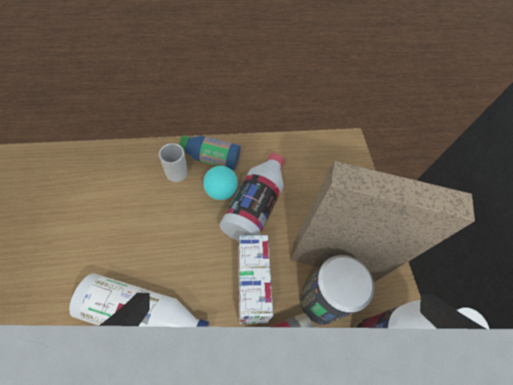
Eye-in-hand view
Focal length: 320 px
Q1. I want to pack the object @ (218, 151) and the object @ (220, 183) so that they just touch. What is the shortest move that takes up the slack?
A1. 0.011 m

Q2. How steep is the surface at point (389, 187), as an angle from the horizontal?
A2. 0 degrees

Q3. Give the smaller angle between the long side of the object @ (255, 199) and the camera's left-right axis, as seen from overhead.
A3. 66 degrees

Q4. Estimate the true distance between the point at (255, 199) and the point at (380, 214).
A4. 0.203 m

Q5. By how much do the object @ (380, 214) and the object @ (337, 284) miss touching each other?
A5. 0.017 m

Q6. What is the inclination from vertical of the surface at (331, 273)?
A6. 90 degrees

